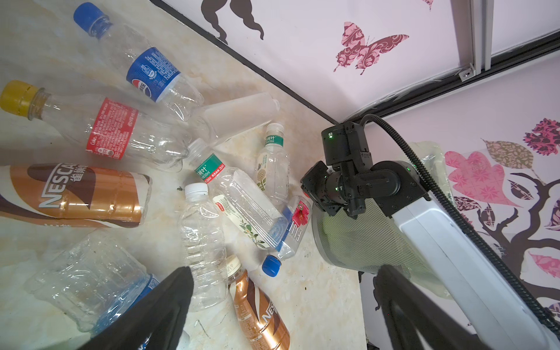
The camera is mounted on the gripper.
Input: Would the blue-capped bottle at 135,57 survive a crop that discards everything to the right of the gripper?
A) yes B) no
Output: A)
Input: If the blue-capped bottle at 135,57 were pushed sideways toward the image's nearest edge, would it go right or left?
A) left B) right
Output: A)
